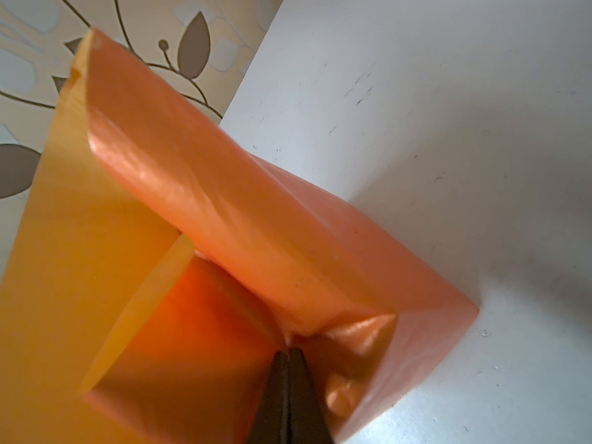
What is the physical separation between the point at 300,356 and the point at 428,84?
0.826 feet

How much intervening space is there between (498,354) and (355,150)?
19.4 cm

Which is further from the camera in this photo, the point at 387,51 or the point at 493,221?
the point at 387,51

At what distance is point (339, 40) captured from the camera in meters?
0.34

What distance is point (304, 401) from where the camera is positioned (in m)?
0.07

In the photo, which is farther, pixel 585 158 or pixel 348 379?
pixel 585 158

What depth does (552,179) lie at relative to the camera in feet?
0.55

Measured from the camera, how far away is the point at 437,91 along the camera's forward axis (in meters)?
0.23

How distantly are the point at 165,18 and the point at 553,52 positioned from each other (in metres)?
0.55

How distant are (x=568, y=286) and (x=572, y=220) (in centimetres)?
3.6

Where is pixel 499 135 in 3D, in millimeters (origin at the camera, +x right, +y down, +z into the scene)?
(148, -59, 192)

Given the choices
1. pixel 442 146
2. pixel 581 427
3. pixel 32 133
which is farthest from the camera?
pixel 32 133

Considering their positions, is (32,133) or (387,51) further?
(32,133)

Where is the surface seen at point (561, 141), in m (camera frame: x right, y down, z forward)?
(0.168, -0.048, 0.168)

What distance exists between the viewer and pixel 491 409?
15.8cm

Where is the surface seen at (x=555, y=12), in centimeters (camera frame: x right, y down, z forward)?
(18.6, -14.2, 18.8)

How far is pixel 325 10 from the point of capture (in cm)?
38.0

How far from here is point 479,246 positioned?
18.2cm

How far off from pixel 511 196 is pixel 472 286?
63mm

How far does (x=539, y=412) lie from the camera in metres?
0.15

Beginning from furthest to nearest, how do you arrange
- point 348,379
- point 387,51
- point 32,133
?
point 32,133, point 387,51, point 348,379

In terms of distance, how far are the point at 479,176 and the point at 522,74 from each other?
0.08m

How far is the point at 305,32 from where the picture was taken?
15.73 inches
